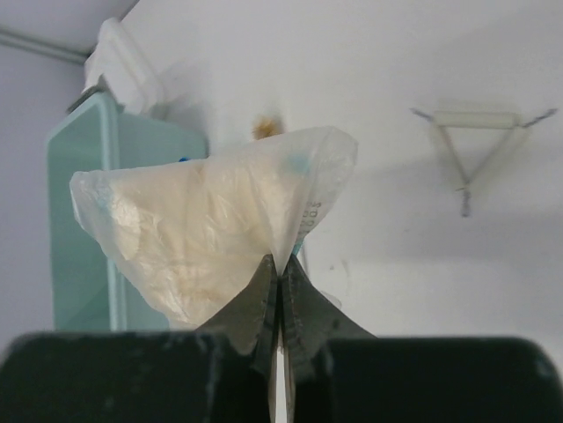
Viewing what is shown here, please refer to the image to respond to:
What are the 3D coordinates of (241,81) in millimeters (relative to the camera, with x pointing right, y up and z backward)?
(-49, 158, -464)

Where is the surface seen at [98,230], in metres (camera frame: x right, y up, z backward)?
(-0.076, -0.008, -0.157)

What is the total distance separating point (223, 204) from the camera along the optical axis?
0.14 m

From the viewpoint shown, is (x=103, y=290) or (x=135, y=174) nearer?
(x=135, y=174)

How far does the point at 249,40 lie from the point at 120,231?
36.7 cm

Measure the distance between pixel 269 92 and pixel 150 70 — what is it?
0.28 m

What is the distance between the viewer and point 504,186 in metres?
0.27

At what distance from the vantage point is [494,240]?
0.884ft

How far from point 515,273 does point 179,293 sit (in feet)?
0.75

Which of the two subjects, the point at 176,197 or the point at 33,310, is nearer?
the point at 176,197

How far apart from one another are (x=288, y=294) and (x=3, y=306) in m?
0.80

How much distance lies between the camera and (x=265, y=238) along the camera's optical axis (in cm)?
13.9

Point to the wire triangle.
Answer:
(478,131)

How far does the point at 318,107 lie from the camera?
0.38 metres

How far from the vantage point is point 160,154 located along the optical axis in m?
0.44

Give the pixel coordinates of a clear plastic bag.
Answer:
(201, 219)

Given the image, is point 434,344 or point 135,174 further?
point 135,174

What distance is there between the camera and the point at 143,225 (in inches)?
6.03

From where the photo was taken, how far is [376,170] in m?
0.34
